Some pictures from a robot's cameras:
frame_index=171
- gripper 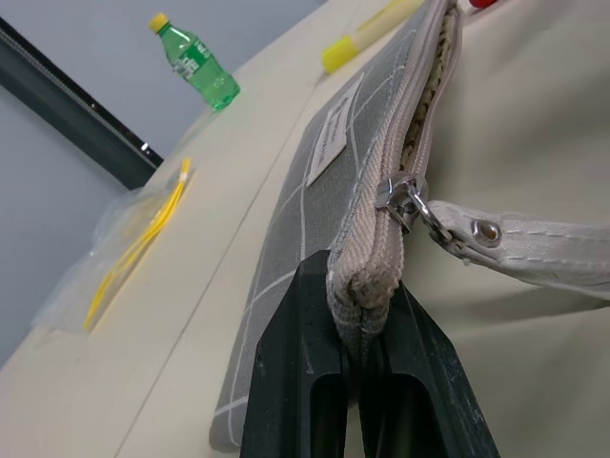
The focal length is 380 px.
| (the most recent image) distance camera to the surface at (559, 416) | 0.080 m |
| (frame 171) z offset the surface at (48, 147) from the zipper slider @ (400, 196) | 0.746 m |
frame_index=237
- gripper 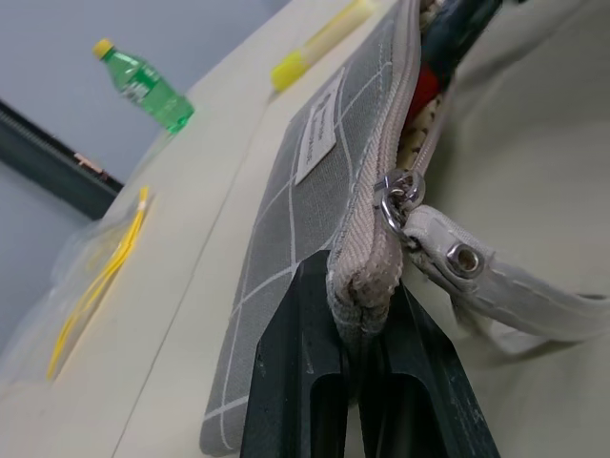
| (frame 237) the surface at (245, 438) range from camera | 0.055 m |
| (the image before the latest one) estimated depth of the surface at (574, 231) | 0.092 m |
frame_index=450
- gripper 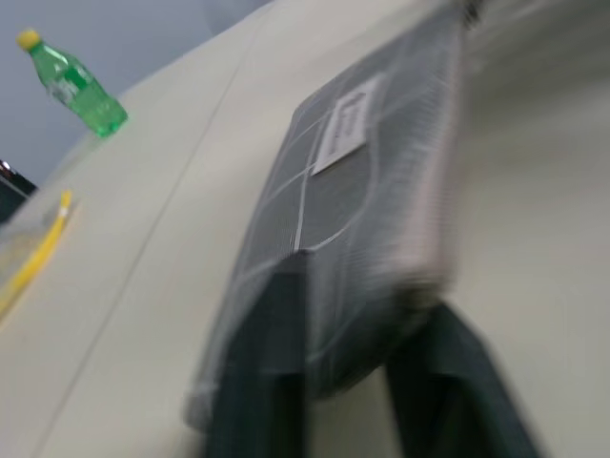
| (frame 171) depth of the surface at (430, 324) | 0.067 m |
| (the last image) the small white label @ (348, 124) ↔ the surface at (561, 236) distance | 0.085 m |
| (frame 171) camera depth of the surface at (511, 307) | 0.098 m |
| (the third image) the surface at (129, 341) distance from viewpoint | 0.205 m |
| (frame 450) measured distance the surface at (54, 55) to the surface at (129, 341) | 0.492 m |
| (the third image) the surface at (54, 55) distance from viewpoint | 0.510 m |
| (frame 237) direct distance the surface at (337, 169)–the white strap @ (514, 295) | 0.074 m |
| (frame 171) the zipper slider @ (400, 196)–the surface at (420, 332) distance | 0.026 m |
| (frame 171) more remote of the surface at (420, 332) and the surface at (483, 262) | The surface at (483, 262) |
